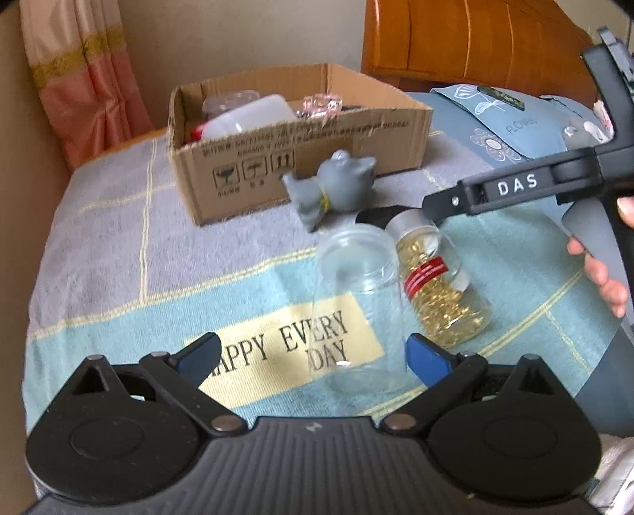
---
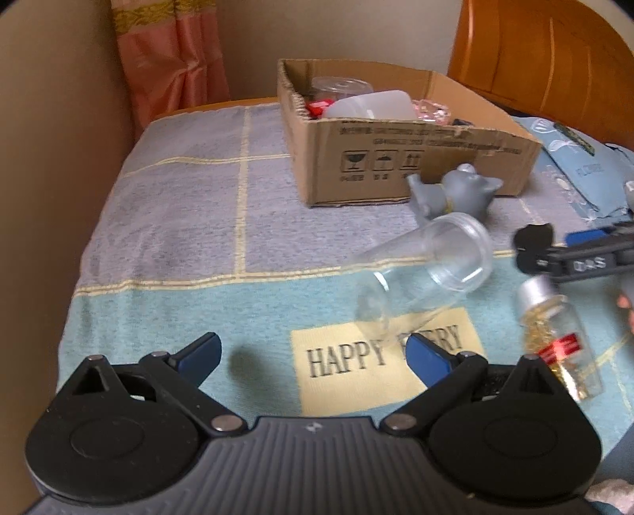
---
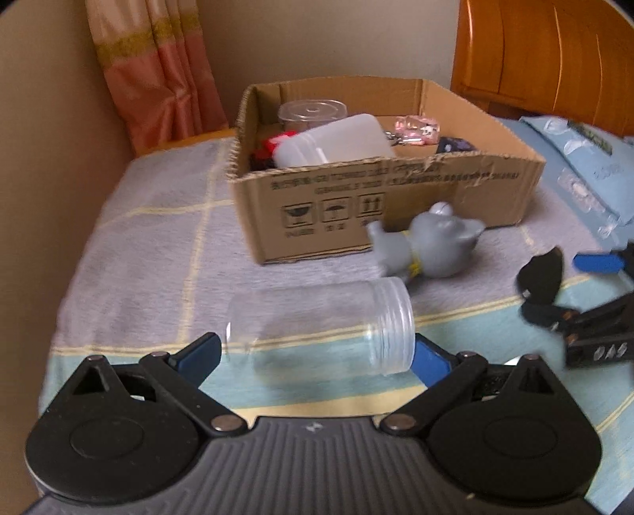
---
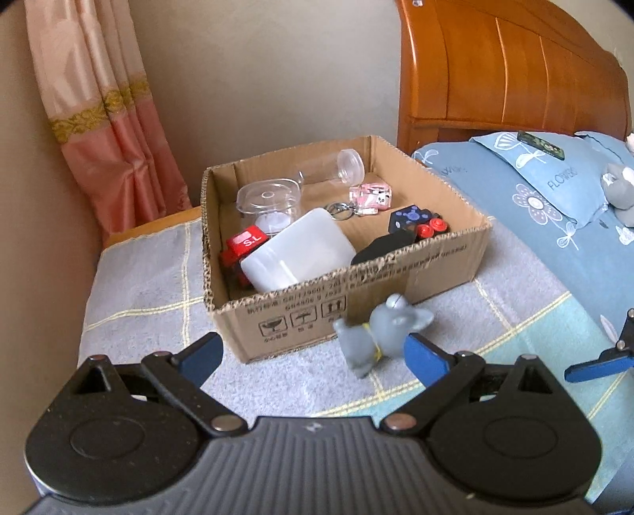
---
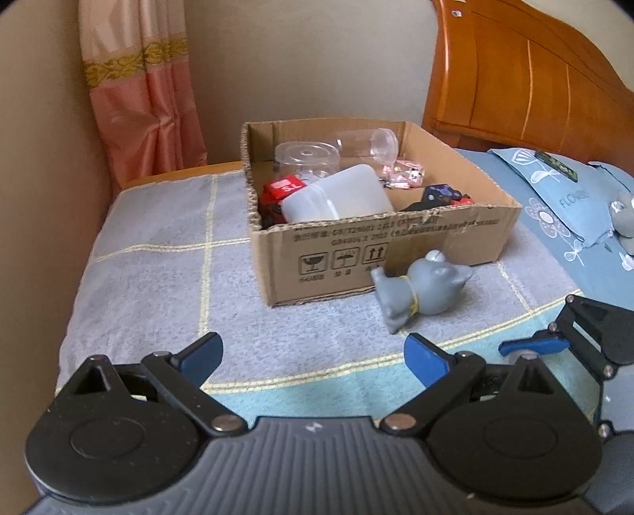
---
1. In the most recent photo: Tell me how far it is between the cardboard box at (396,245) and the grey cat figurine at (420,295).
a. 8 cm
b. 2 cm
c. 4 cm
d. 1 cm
c
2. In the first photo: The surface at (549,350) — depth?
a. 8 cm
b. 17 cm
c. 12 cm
b
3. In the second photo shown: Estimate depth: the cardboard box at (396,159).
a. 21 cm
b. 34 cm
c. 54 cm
a
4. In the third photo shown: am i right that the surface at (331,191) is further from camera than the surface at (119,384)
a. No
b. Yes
b
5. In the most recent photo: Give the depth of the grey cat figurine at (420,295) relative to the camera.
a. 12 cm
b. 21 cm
b
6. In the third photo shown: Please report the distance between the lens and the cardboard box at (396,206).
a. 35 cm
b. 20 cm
b
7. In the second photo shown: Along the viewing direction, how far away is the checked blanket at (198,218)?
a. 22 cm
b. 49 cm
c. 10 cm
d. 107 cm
a
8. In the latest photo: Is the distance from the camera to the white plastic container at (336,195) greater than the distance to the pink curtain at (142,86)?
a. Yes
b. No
b
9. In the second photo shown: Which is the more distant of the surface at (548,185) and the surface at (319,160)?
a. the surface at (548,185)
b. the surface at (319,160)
a
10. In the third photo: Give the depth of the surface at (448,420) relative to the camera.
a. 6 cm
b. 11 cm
a
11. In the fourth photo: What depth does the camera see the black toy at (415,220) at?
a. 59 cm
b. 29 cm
b
